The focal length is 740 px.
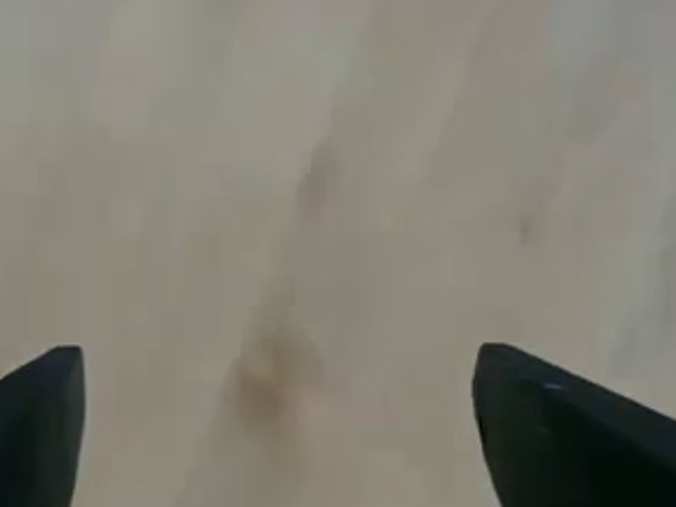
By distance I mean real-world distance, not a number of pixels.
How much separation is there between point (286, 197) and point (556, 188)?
10.7 centimetres

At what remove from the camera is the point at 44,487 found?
3.27 inches

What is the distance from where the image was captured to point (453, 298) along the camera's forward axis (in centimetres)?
31.0

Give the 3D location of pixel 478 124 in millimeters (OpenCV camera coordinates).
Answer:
(53, -51, 308)

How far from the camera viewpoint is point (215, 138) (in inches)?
11.43

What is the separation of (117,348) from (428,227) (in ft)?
0.437

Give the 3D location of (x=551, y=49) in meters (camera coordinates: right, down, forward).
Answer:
(0.082, -0.080, 0.311)

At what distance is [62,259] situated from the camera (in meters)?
0.282

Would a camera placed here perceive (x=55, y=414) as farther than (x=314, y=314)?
No

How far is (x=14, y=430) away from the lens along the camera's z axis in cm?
7.4

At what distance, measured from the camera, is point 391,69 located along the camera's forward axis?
0.987ft

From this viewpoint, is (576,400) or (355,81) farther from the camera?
(355,81)

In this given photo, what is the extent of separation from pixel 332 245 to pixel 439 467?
10.0 cm

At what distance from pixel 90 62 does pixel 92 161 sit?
0.039 metres

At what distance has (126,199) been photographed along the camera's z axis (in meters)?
0.286

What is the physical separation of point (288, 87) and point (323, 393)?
123mm

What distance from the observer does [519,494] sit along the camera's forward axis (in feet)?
0.283

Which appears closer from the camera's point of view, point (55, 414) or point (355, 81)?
point (55, 414)

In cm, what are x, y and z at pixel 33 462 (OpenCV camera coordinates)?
(-3.4, 2.4, 7.9)

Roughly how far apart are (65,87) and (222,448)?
0.520ft

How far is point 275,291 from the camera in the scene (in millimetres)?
298
